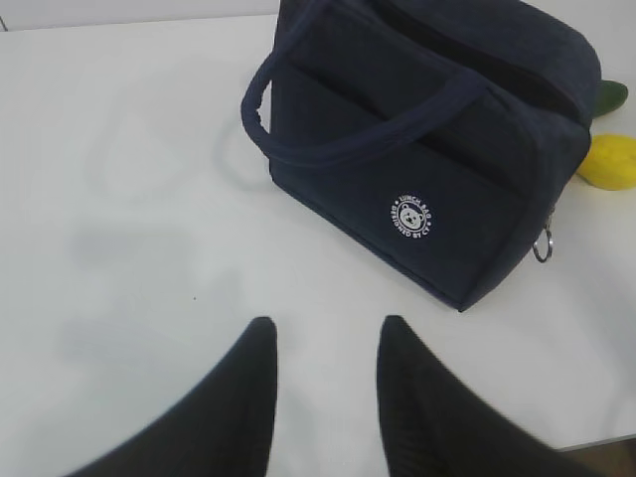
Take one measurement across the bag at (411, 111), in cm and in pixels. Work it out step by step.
Real span: about 23.3 cm
Endpoints: (274, 35), (559, 194)
Span in the image = sqrt((559 - 274)^2 + (194 - 35)^2) = 326 px
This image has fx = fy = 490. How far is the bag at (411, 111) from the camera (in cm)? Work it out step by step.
Depth = focal length * real span / span in the image = 490 * 23.3 / 326 = 35.0 cm
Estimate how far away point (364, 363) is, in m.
0.387
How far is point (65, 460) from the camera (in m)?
0.344
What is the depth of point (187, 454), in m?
0.066
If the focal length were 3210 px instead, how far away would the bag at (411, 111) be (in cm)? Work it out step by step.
Depth = focal length * real span / span in the image = 3210 * 23.3 / 326 = 229.4 cm
